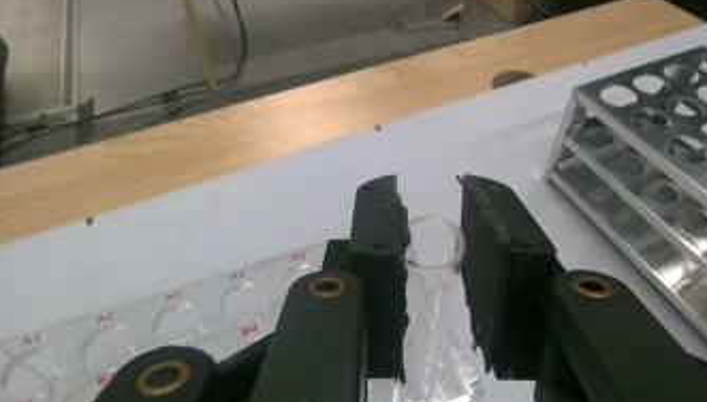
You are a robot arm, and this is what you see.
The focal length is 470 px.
Of pixel [327, 298] and pixel [18, 157], which is a longer way from the camera? Pixel [18, 157].
how far away is pixel [110, 187] from the camera in this shot
(in cm) Approximately 34.5 cm.
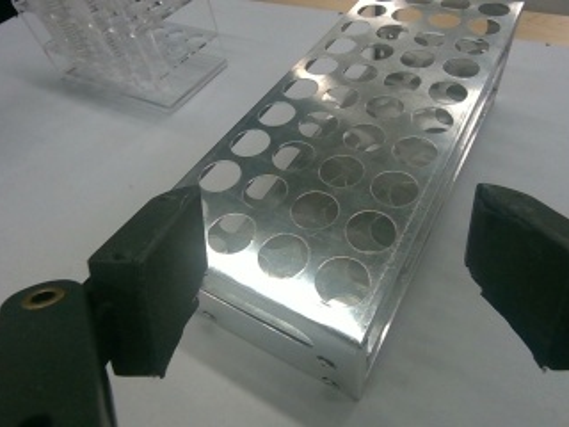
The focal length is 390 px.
Of pixel [91, 52] and pixel [413, 390], which is a longer way from the camera? Pixel [91, 52].
how far away is the empty metal tube rack @ [358, 152] from the camera in this shot
(in cm) Approximately 16.8 cm.
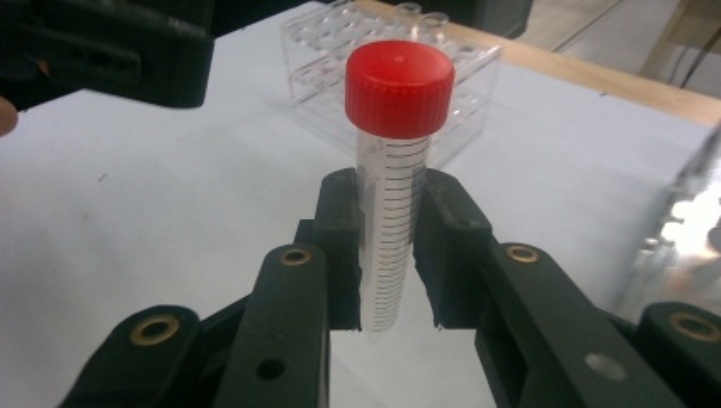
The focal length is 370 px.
Of the red cap @ [398, 94] and pixel [85, 209], which is a longer way from the camera? Pixel [85, 209].
how far away is pixel [616, 41] from the camera in this shot
(in cm) Approximately 197.8 cm.
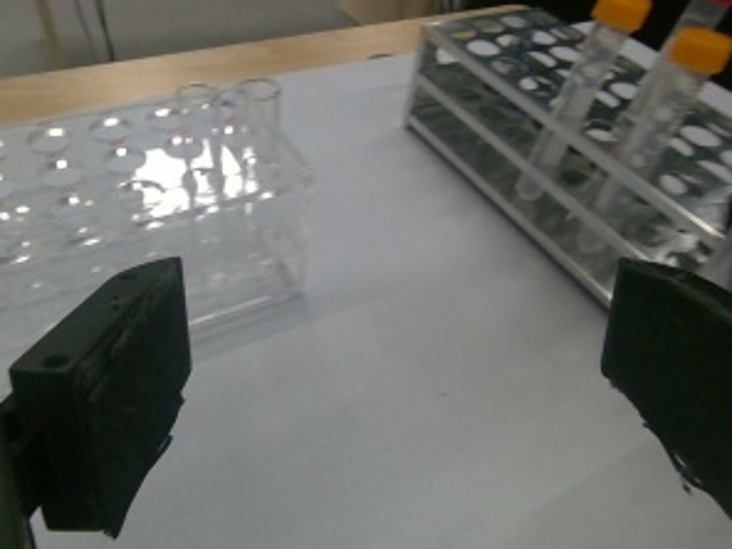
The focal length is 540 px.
Of pixel [458, 515] and the metal rack @ [510, 75], which is a longer way from the camera? The metal rack @ [510, 75].
how far away is pixel [396, 181] from the camera in this shot
(in cm) Approximately 34.2 cm.
